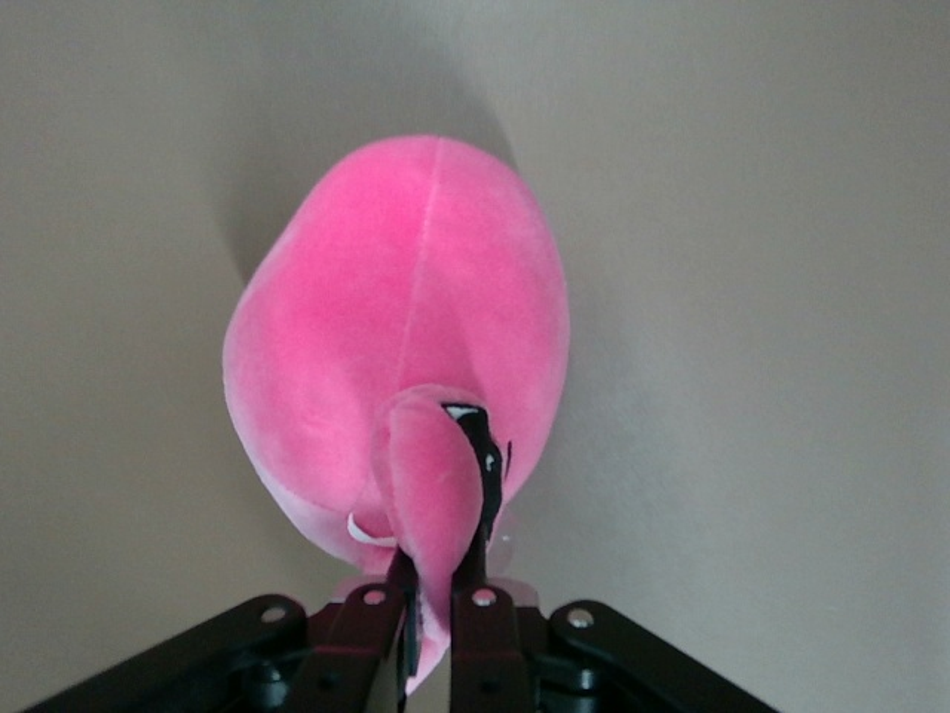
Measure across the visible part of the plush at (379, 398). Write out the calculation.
Actual size ≈ 14.6 cm
Opposite edges: (311, 539), (496, 159)
Apparent size = √((496 − 311)² + (539 − 159)²) = 423 px
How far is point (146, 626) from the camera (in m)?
0.410
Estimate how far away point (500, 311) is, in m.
0.180
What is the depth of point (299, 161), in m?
0.281
